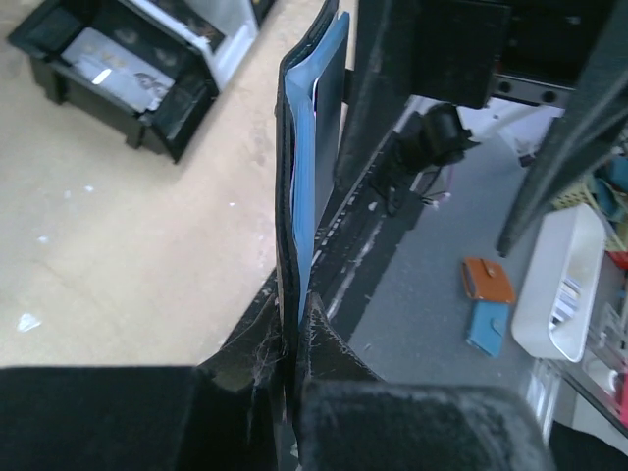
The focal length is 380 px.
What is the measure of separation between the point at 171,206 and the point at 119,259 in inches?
3.40

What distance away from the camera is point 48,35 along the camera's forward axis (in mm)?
388

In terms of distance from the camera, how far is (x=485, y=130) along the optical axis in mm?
536

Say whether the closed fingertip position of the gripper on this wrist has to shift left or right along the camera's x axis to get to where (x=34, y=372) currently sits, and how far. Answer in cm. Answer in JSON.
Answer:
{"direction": "left", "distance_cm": 1.7}

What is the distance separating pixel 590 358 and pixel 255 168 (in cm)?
84.0

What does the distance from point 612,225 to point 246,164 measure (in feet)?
2.771

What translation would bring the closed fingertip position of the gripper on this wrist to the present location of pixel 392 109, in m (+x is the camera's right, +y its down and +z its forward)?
(0.044, -0.087, 0.035)

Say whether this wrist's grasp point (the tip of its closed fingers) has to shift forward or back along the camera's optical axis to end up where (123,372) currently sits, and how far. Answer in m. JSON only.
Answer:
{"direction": "back", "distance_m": 0.114}

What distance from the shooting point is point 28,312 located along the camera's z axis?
0.378 meters

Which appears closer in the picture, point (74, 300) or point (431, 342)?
point (74, 300)

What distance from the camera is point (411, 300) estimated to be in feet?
2.031

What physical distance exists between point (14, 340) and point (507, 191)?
0.852 metres

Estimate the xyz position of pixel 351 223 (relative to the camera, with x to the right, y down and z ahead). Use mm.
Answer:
(51, -24, 595)

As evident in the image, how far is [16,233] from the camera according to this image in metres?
0.385

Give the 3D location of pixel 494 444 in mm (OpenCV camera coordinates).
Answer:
(14, 16, 30)

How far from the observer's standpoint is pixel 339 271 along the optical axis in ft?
1.851

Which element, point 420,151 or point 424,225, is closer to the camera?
point 420,151

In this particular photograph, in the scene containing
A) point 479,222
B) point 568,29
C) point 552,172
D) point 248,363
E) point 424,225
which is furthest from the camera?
point 479,222

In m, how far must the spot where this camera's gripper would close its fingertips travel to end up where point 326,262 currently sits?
0.411

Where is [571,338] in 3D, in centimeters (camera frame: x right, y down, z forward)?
(47.6, 18.7, 71.1)

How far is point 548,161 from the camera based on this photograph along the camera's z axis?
125 mm

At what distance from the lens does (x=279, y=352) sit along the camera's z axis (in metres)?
0.092

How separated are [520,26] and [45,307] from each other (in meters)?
0.458

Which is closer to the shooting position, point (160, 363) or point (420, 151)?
point (160, 363)

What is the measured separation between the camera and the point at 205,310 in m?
0.464

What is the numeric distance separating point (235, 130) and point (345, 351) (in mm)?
488

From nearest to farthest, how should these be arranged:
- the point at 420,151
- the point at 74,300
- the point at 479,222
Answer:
the point at 74,300 < the point at 420,151 < the point at 479,222
